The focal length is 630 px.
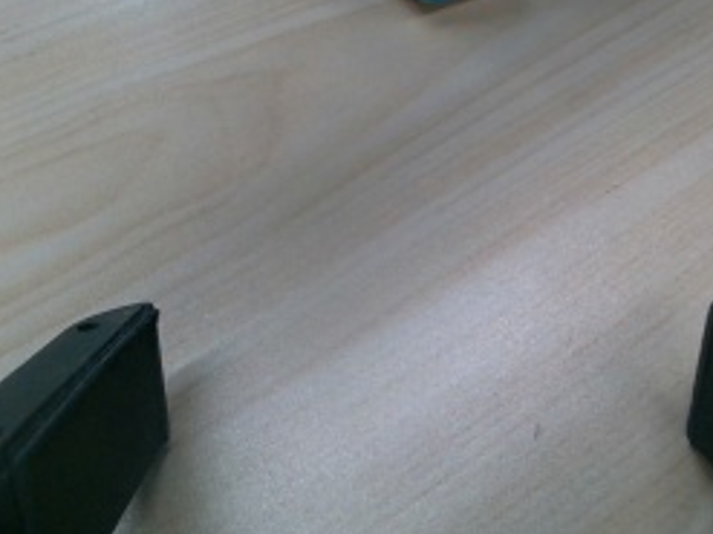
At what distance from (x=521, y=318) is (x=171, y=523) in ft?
0.224

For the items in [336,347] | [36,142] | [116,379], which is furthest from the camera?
[36,142]

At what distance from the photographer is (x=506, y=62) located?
0.478 ft

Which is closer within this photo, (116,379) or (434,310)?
(116,379)

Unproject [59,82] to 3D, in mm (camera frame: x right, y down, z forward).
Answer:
(-67, -42, 143)

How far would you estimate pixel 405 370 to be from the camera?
10.8cm

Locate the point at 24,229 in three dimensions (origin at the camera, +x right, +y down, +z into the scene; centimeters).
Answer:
(-6.5, -0.7, 12.3)

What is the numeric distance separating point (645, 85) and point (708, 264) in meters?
0.047

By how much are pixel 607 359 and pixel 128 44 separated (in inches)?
4.95

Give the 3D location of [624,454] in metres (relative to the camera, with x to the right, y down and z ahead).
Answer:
(0.044, 0.031, 0.100)

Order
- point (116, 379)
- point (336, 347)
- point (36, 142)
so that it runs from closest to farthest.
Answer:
point (116, 379), point (336, 347), point (36, 142)

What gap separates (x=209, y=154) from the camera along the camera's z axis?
0.133 m

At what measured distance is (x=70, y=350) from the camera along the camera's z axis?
7.5 centimetres

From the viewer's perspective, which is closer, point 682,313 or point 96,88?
point 682,313

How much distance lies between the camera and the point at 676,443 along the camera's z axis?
10.1 cm

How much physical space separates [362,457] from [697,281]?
71 millimetres

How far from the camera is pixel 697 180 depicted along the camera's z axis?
0.128 m

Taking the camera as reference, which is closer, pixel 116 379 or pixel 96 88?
pixel 116 379

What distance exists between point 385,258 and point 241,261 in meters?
0.027

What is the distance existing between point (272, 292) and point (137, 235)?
30 millimetres

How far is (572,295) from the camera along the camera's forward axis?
115mm

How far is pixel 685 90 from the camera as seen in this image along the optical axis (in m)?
0.141

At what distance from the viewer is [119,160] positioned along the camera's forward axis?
0.433 feet
